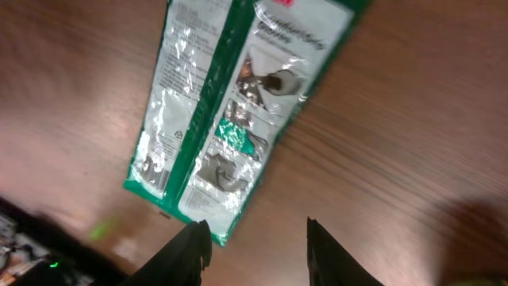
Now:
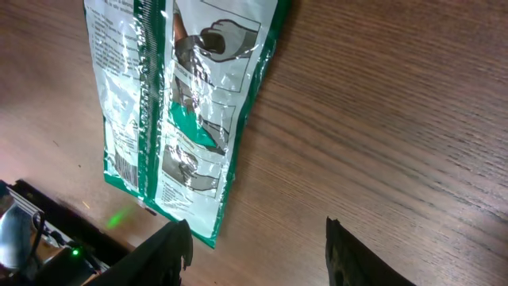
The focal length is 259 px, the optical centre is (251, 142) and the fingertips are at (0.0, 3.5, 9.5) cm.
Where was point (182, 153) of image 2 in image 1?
[221, 160]
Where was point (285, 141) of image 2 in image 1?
[305, 153]
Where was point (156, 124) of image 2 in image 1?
[202, 135]
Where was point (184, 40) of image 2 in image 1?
[250, 78]
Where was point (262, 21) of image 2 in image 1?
[309, 74]
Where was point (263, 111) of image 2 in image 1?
[293, 132]
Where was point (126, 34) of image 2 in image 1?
[199, 67]
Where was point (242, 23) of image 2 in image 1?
[296, 73]
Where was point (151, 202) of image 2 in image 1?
[169, 205]
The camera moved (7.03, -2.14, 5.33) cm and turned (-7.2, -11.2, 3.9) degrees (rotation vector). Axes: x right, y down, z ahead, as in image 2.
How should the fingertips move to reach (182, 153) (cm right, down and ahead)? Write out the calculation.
Same point in image 1: (221, 160)
Lens distortion: small
Without the rotation = (221, 160) rotated by (7.2, 11.2, -3.9) degrees = (272, 128)
Shift in x = 272 - 182 = 90 px
Pixels from centre = 272 - 251 = 21 px
Depth = (focal length × move right - pixels from centre × move ahead) / shift = (259 × 7.03 - 21 × 5.33) / 90 = (1820.77 - 111.93) / 90 = 1708.84 / 90 = 19.0 cm
Right of the camera = (x - centre x) × depth / focal length = (182 - 251) × 19.0 / 259 = -5.1 cm
Down from the camera = (y - centre y) × depth / focal length = (153 - 142) × 19.0 / 259 = 0.8 cm
Offset = (right, down, depth) - fingertips = (-5.1, 0.8, 19.0) - (0.0, 3.5, 9.5) = (-5.1, -2.7, 9.5) cm
Between the fingers? no
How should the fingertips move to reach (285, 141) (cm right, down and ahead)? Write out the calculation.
Same point in image 1: (305, 153)
Lens distortion: small
Without the rotation = (305, 153) rotated by (7.2, 11.2, -3.9) degrees = (361, 114)
Shift in x = 361 - 285 = 76 px
Pixels from centre = 361 - 251 = 110 px
Depth = (focal length × move right - pixels from centre × move ahead) / shift = (259 × 7.03 - 110 × 5.33) / 76 = (1820.77 - 586.3) / 76 = 1234.47 / 76 = 16.2 cm
Right of the camera = (x - centre x) × depth / focal length = (285 - 251) × 16.2 / 259 = 2.1 cm
Down from the camera = (y - centre y) × depth / focal length = (141 - 142) × 16.2 / 259 = -0.1 cm
Offset = (right, down, depth) - fingertips = (2.1, -0.1, 16.2) - (0.0, 3.5, 9.5) = (2.1, -3.6, 6.7) cm
Between the fingers? no
